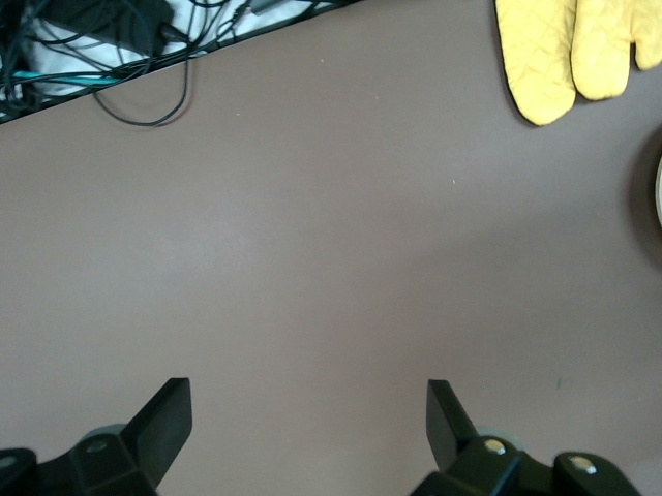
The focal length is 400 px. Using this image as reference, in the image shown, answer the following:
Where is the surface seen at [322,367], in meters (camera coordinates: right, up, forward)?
(-0.020, -0.188, 0.656)

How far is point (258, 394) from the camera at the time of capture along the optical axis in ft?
2.162

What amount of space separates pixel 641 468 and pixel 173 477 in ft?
2.594

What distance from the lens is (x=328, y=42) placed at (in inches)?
24.36

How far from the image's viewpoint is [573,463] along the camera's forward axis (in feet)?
0.319

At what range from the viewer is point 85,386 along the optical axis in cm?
65.6

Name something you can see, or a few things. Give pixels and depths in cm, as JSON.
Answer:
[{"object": "oven mitts", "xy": [574, 47], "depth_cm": 60.0}]

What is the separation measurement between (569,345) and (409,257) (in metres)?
0.306

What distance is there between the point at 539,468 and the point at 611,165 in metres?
0.688

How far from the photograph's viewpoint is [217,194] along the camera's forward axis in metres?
0.635

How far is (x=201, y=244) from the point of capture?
640 mm

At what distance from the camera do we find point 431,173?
2.082 feet

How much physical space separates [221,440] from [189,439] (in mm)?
54

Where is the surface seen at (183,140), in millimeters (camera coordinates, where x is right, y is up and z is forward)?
(-237, 177, 628)

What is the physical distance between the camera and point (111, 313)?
2.124 feet
